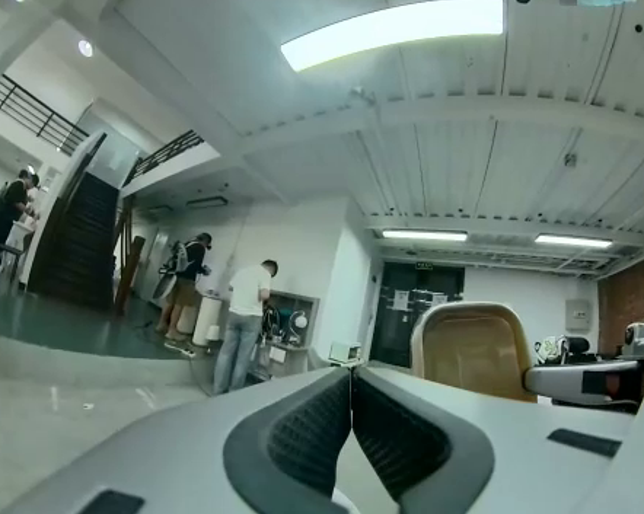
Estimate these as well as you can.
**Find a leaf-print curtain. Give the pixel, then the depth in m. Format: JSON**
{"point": null, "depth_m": null}

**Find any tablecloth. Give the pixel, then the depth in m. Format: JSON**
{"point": null, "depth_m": null}

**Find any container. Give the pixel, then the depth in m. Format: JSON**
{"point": [477, 348], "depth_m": 0.19}

